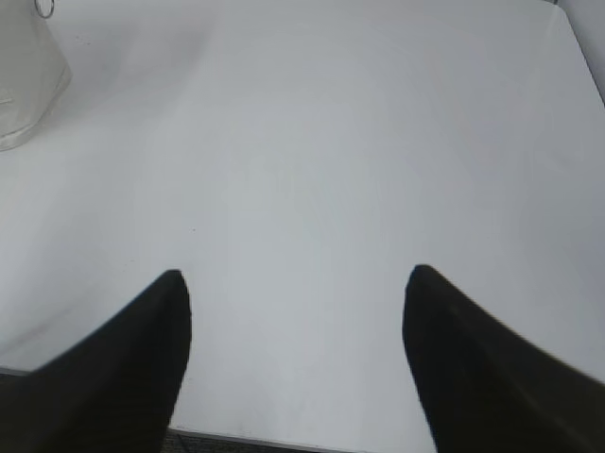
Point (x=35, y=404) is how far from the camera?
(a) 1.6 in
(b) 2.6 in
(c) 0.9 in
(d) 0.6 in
(b)

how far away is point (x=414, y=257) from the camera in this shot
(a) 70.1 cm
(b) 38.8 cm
(b)

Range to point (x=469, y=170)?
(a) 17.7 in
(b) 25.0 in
(a)

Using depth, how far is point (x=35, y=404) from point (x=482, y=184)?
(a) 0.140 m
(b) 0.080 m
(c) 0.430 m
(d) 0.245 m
(c)

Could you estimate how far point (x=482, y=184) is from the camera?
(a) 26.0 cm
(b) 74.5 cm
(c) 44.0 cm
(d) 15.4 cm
(c)

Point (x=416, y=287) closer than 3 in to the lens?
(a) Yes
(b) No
(b)

